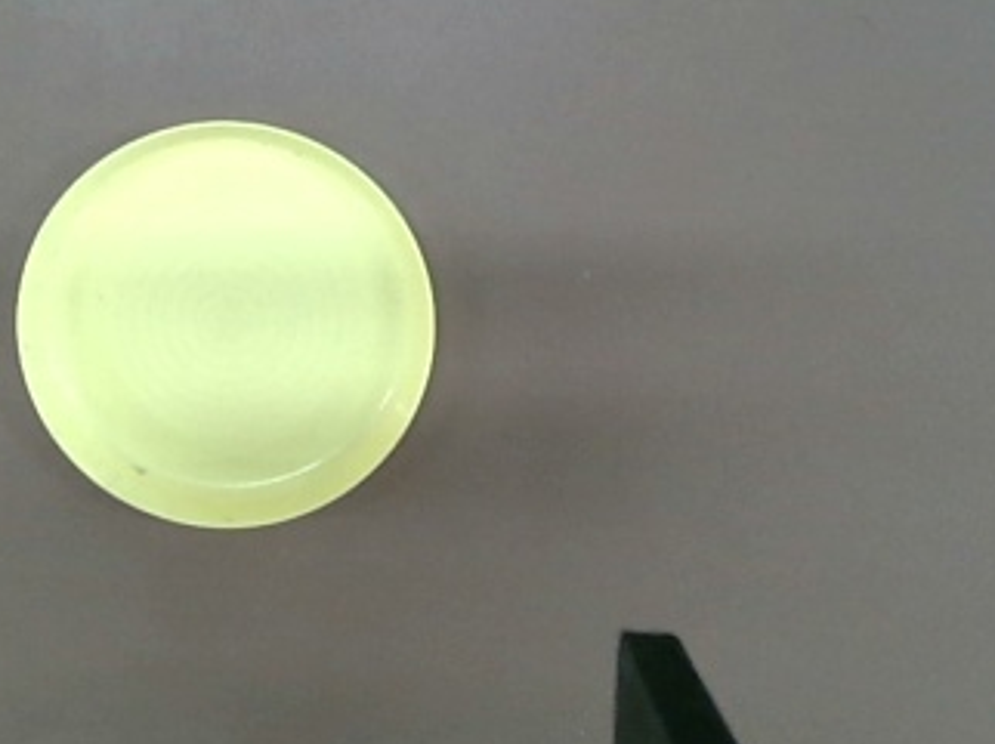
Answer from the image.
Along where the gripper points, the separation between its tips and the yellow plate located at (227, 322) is 0.383 meters.
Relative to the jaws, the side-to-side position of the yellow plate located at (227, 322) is 0.043 meters left.
